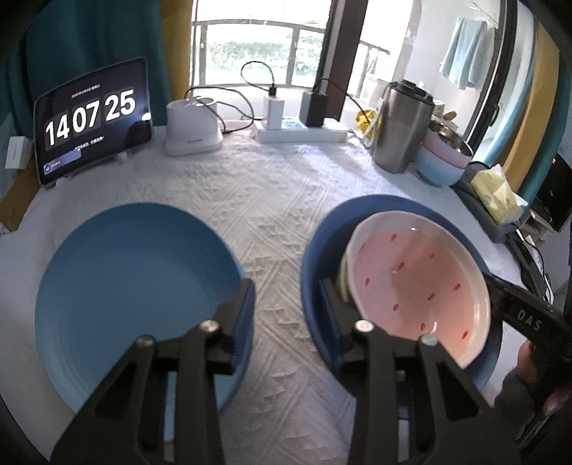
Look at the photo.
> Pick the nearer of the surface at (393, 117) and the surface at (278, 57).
The surface at (393, 117).
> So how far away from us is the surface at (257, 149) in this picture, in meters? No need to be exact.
0.34 m.
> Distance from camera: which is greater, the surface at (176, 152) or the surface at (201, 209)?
The surface at (176, 152).
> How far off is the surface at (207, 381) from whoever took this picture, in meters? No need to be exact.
0.05 m.
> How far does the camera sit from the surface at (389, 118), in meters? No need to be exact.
0.30 m.
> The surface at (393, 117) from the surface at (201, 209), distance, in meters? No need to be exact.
0.32 m.
